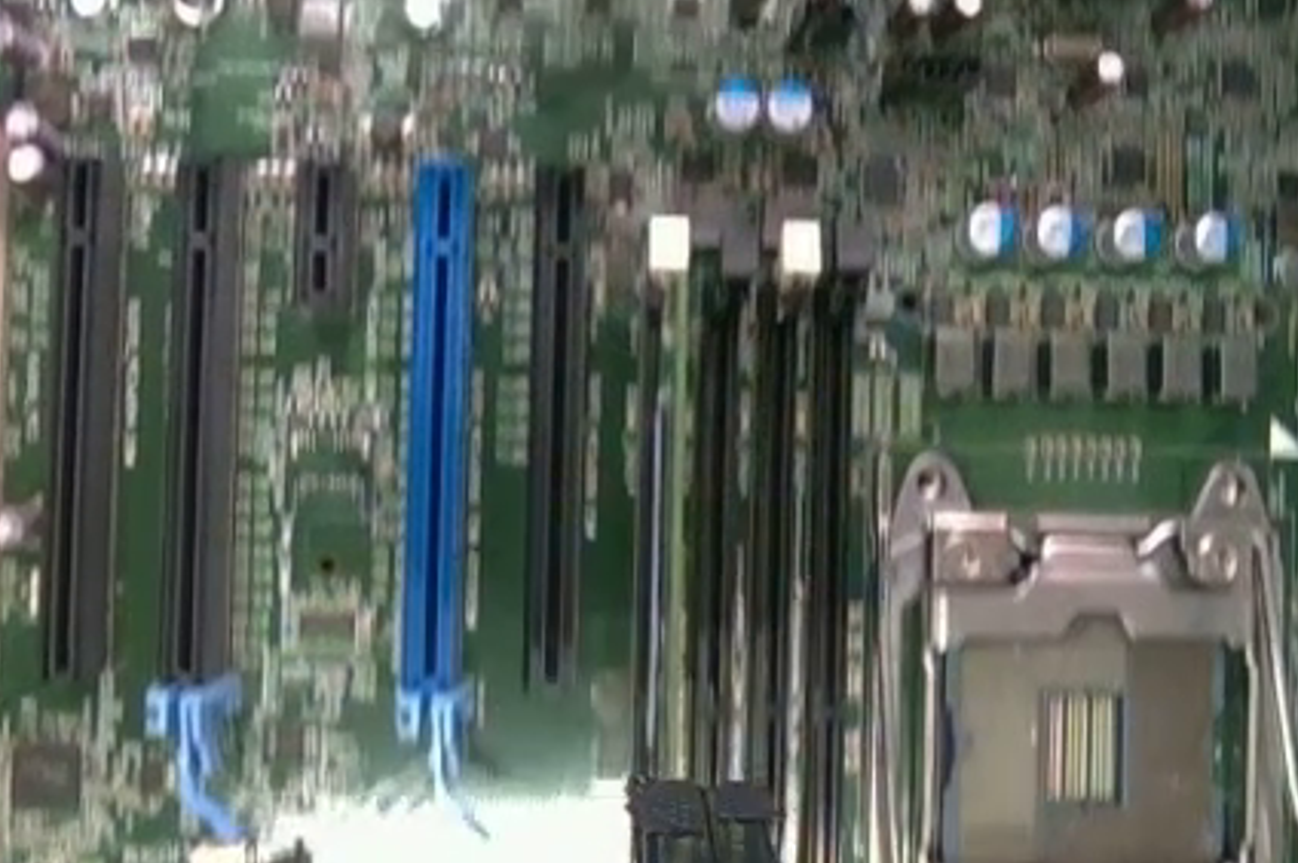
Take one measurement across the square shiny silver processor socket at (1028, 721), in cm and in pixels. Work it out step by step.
Physical span ≈ 7.6 cm
Edges: (877, 717), (1293, 730)
Span in pixels = √((1293 − 877)² + (730 − 717)²) = 416 px
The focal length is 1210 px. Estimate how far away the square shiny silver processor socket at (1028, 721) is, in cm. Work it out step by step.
Depth = focal length × physical span ÷ span in pixels = 1210 × 7.6 ÷ 416 = 22.1 cm
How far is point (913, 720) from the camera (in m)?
0.215
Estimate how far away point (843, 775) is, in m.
0.215
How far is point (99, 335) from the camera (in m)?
0.208
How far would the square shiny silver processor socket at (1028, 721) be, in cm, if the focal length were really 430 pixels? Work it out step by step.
Depth = focal length × physical span ÷ span in pixels = 430 × 7.6 ÷ 416 = 7.9 cm
